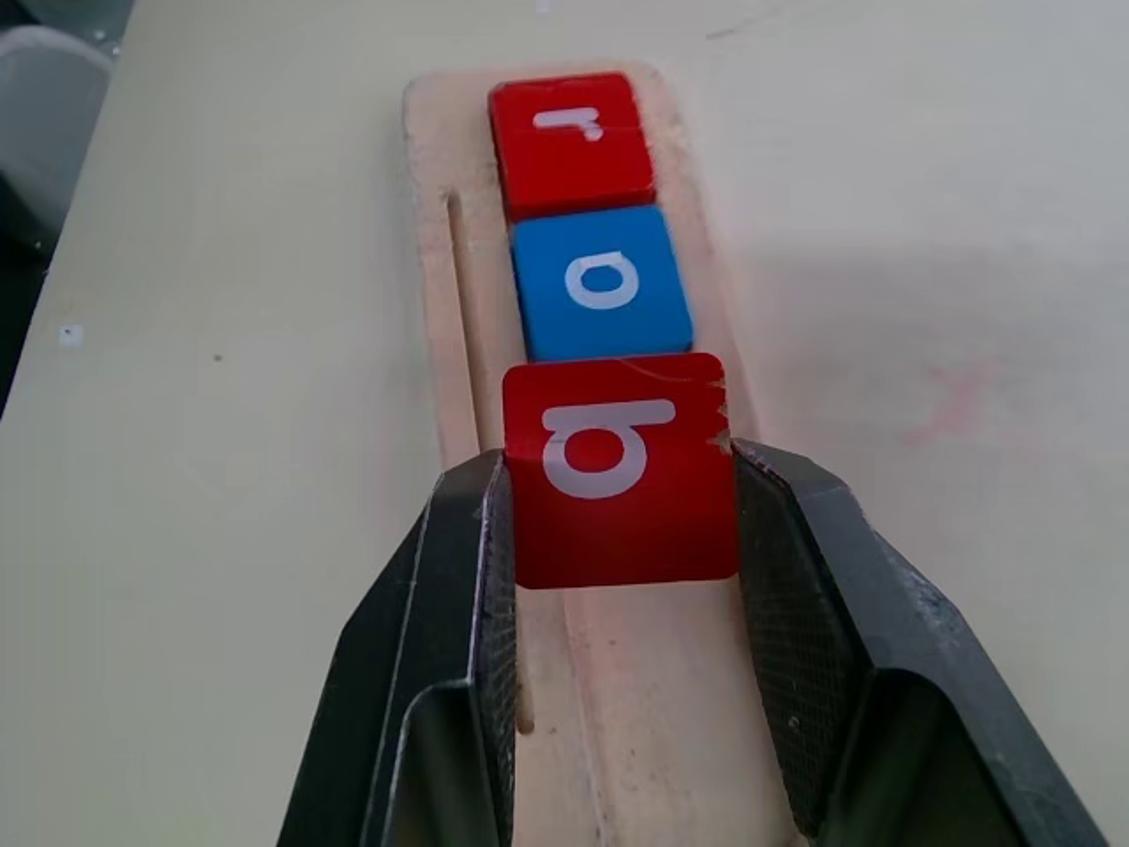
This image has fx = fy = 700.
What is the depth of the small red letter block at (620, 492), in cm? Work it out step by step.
True size: about 3.1 cm
Endpoints: (612, 360), (627, 582)
Apparent size = sqrt((627 - 612)^2 + (582 - 360)^2) = 223 px
Depth = focal length * true size / apparent size = 700 * 3.1 / 223 = 9.7 cm
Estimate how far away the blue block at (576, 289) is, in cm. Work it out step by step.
True size: about 3.1 cm
Endpoints: (519, 297), (678, 276)
Apparent size = sqrt((678 - 519)^2 + (297 - 276)^2) = 160 px
Depth = focal length * true size / apparent size = 700 * 3.1 / 160 = 13.6 cm
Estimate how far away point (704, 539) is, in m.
0.093
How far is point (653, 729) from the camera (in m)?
0.112
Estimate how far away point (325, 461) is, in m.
0.130
